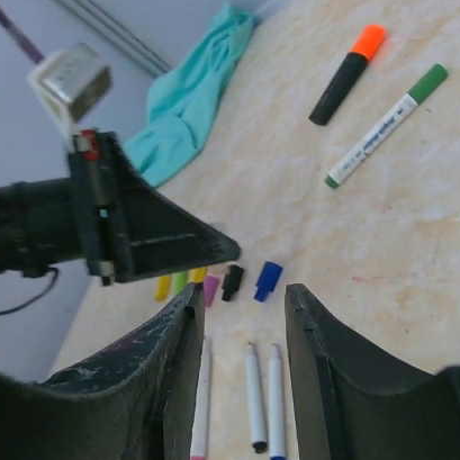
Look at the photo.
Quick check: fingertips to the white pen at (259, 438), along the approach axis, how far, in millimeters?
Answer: 8 mm
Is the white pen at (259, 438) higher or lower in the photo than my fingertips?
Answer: lower
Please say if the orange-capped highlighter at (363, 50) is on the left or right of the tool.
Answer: right
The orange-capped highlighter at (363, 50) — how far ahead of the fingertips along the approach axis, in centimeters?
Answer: 32.6 cm
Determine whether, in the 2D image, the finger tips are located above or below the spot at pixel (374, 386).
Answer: above
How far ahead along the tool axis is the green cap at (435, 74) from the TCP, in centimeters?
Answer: 23.0 cm
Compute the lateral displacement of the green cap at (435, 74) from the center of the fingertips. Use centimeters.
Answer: right by 13.9 cm
